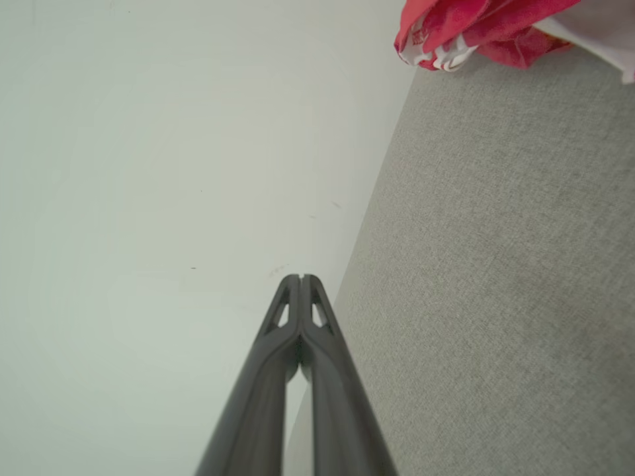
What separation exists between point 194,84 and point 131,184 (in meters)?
0.15

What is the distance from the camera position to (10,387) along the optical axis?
46.9 cm

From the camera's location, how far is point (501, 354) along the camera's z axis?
0.571 feet

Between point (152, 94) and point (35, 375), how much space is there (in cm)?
44.6

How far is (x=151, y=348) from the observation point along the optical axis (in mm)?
463

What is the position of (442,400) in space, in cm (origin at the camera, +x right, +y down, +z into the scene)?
(8.0, 10.5, 21.1)

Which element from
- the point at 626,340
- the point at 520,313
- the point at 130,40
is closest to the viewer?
the point at 626,340

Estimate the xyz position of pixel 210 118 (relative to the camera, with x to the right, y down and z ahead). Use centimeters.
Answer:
(-13.2, -14.7, 39.6)

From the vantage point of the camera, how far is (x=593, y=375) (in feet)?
0.42

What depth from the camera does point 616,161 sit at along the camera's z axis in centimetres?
13.7

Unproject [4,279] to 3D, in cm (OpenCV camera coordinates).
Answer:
(-44.1, 5.9, 43.2)

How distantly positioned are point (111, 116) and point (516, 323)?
452mm

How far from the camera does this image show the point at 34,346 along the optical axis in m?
0.45

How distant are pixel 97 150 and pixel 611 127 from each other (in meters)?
0.47

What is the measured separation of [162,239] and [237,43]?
0.26 m

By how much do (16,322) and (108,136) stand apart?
31.3 centimetres

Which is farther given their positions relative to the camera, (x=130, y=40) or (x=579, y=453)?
(x=130, y=40)

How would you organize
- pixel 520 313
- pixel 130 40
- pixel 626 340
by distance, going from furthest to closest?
pixel 130 40 → pixel 520 313 → pixel 626 340

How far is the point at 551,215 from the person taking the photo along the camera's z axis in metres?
0.16

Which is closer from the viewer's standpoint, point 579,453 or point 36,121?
point 579,453

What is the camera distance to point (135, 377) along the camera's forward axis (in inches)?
18.62

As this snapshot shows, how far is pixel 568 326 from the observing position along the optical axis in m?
0.14

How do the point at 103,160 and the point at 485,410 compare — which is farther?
the point at 103,160
